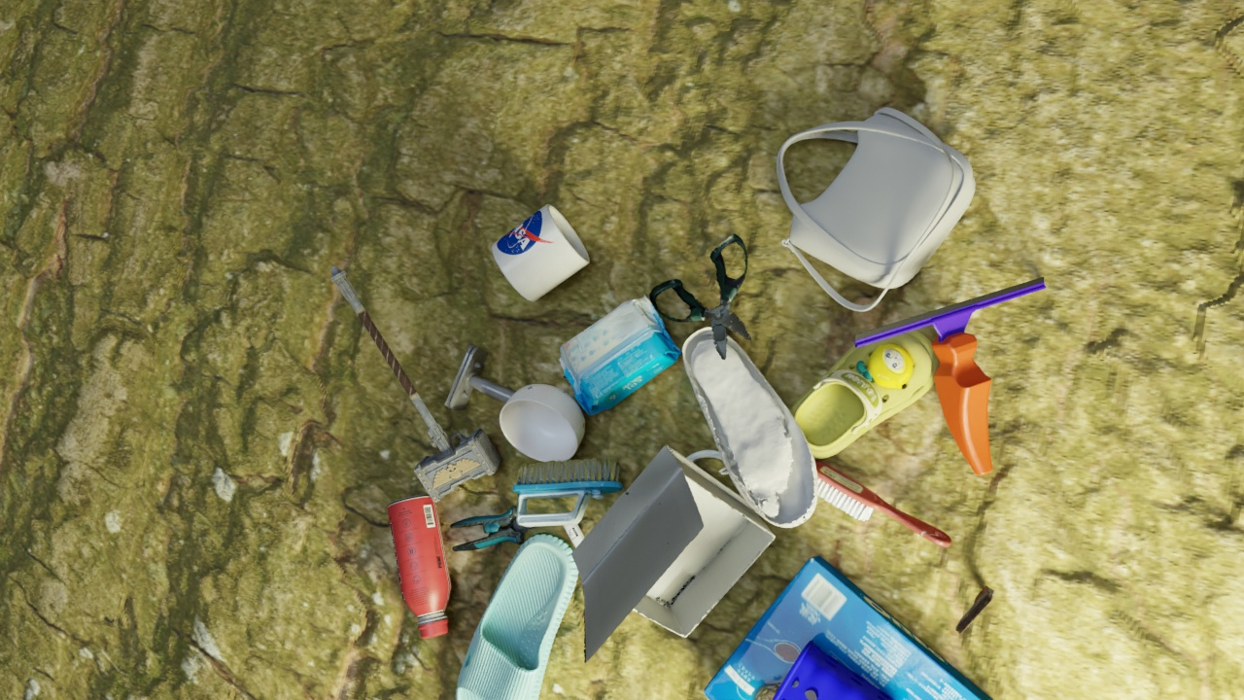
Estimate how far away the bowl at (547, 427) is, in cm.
110.8
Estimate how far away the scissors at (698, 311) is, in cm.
105.2
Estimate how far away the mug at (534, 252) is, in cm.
115.7
